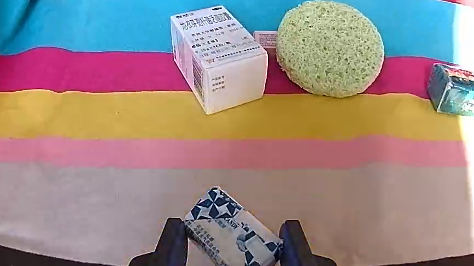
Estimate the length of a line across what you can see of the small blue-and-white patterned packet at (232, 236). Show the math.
Physical span ≈ 2.1 cm
Endpoints: (211, 259), (253, 215)
Span in pixels = √((253 - 211)² + (259 - 215)²) = 61 px
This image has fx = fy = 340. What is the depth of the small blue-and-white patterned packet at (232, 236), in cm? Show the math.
Distance from the camera = focal length × physical span / span in pixels = 340 × 2.1 / 61 = 11.7 cm
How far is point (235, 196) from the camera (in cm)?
16.5
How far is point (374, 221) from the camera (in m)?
0.151
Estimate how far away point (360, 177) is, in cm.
17.1
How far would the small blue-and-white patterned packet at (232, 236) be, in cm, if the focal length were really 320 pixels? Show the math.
Distance from the camera = focal length × physical span / span in pixels = 320 × 2.1 / 61 = 11.0 cm
